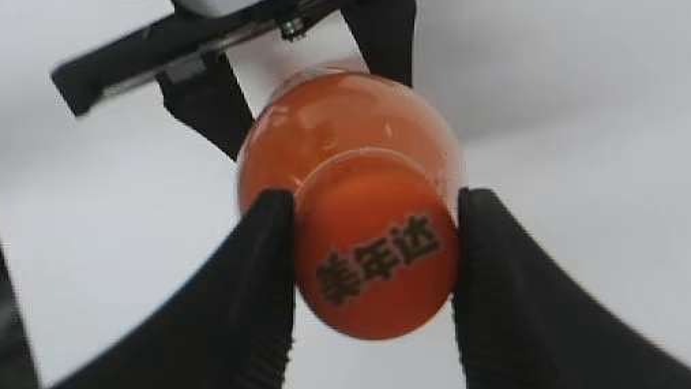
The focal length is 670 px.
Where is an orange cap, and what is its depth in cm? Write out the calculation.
Position in the image: (376, 247)
Edges: (376, 152), (376, 339)
Apparent span = 339 − 152 = 187 px
True span ≈ 3.3 cm
Distance = focal length × true span ÷ apparent span = 670 × 3.3 ÷ 187 = 11.8 cm
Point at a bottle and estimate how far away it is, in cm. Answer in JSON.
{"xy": [364, 154], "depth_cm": 12.7}
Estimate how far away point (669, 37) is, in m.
0.362
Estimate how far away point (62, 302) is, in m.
0.344
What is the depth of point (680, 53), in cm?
36.3
